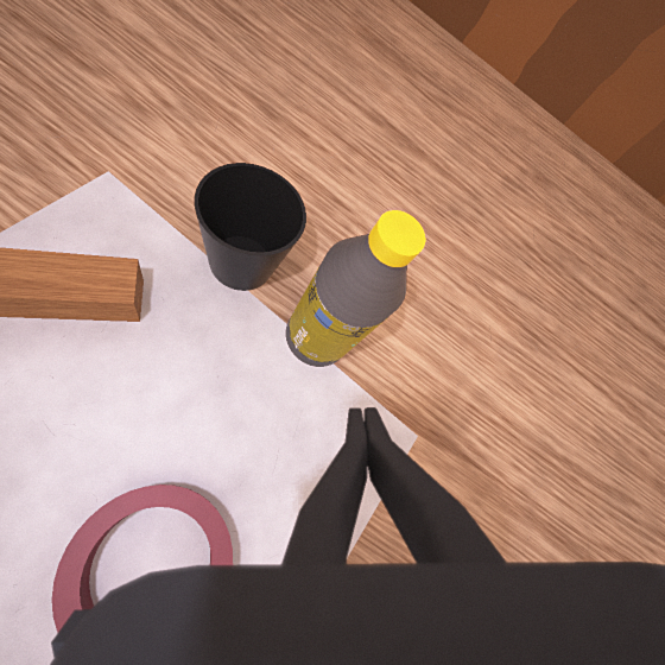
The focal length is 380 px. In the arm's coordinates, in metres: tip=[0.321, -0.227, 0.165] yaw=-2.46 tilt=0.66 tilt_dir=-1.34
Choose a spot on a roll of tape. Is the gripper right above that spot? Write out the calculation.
Roll of tape: at (96, 526)
Where the gripper would land if it went straight down: (268, 458)
Gap right in the image ≈ -0.111 m
Gap up in the image ≈ -0.044 m
Image right, in the arm's axes = (cos(yaw), sin(yaw)) = (cos(-2.46), sin(-2.46)) = (-0.777, -0.630)
Image up, in the arm's axes = (-sin(yaw), cos(yaw)) = (0.630, -0.777)
Move = gap right × image right + gap up × image up = -0.111 × (-0.777, -0.630) + (-0.044) × (0.630, -0.777) = (0.059, 0.104) m
New position = tip + move = (0.321, -0.227) + (0.059, 0.104) = (0.380, -0.123) m
Length of the move = √(0.059² + 0.104²) = 0.120 m
Lined up (within 0.02 m)? 0.120 ≥ 0.02, so no
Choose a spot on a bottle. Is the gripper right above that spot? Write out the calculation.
Bottle: at (354, 290)
Where the gripper would land if it went straight down: (268, 458)
Gap right in the image ≈ 0.026 m
Gap up in the image ≈ 0.094 m
Image right, in the arm's axes = (cos(yaw), sin(yaw)) = (cos(-2.46), sin(-2.46)) = (-0.777, -0.630)
Image up, in the arm's axes = (-sin(yaw), cos(yaw)) = (0.630, -0.777)
Move = gap right × image right + gap up × image up = 0.026 × (-0.777, -0.630) + 0.094 × (0.630, -0.777) = (0.039, -0.089) m
New position = tip + move = (0.321, -0.227) + (0.039, -0.089) = (0.360, -0.316) m
Length of the move = √(0.039² + (-0.089)²) = 0.097 m
Lined up (within 0.02 m)? 0.097 ≥ 0.02, so no
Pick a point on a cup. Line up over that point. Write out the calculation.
Cup: at (247, 222)
Where the gripper would land if it went straight down: (268, 458)
Gap right in the image ≈ -0.035 m
Gap up in the image ≈ 0.209 m
Image right, in the arm's axes = (cos(yaw), sin(yaw)) = (cos(-2.46), sin(-2.46)) = (-0.777, -0.630)
Image up, in the arm's axes = (-sin(yaw), cos(yaw)) = (0.630, -0.777)
Move = gap right × image right + gap up × image up = -0.035 × (-0.777, -0.630) + 0.209 × (0.630, -0.777) = (0.159, -0.140) m
New position = tip + move = (0.321, -0.227) + (0.159, -0.140) = (0.480, -0.367) m
Length of the move = √(0.159² + (-0.140)²) = 0.212 m
Already lined up (within 0.02 m)? 0.212 ≥ 0.02, so no
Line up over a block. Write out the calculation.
Block: at (69, 286)
Where the gripper would land if it went straight down: (268, 458)
Gap right in the image ≈ -0.157 m
Gap up in the image ≈ 0.114 m
Image right, in the arm's axes = (cos(yaw), sin(yaw)) = (cos(-2.46), sin(-2.46)) = (-0.777, -0.630)
Image up, in the arm's axes = (-sin(yaw), cos(yaw)) = (0.630, -0.777)
Move = gap right × image right + gap up × image up = -0.157 × (-0.777, -0.630) + 0.114 × (0.630, -0.777) = (0.194, 0.010) m
New position = tip + move = (0.321, -0.227) + (0.194, 0.010) = (0.515, -0.217) m
Length of the move = √(0.194² + 0.010²) = 0.194 m
Already lined up (within 0.02 m)? 0.194 ≥ 0.02, so no
